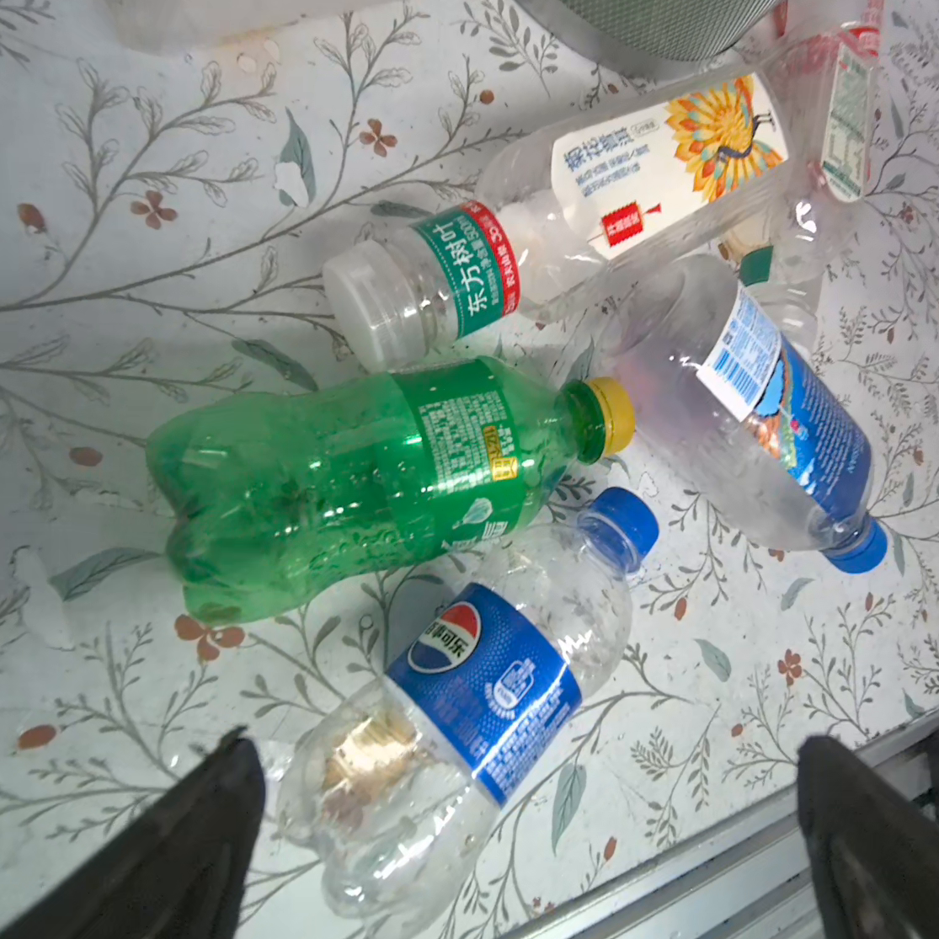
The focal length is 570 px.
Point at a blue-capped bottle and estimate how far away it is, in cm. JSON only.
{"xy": [408, 769], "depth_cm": 16.4}
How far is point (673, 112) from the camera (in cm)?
22.0
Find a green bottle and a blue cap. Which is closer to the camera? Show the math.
Green bottle: pixel (362, 477), depth ~ 16.0 cm
Blue cap: pixel (615, 505), depth ~ 22.7 cm
Compare the depths: 16.0 < 22.7
Closer to the camera: green bottle
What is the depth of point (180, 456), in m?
0.15
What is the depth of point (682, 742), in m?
0.28
